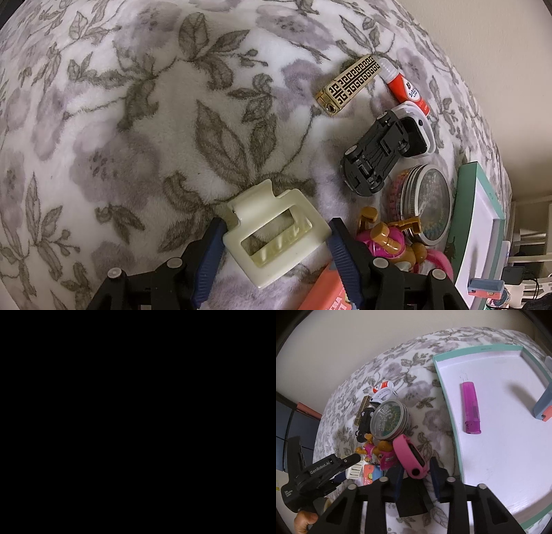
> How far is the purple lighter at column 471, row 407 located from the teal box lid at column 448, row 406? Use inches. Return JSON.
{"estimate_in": 1.3}
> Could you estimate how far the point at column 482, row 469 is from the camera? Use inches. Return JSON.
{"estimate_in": 4.1}
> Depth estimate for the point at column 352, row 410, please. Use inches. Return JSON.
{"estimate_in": 11.2}
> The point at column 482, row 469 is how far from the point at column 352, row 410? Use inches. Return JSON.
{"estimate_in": 13.6}
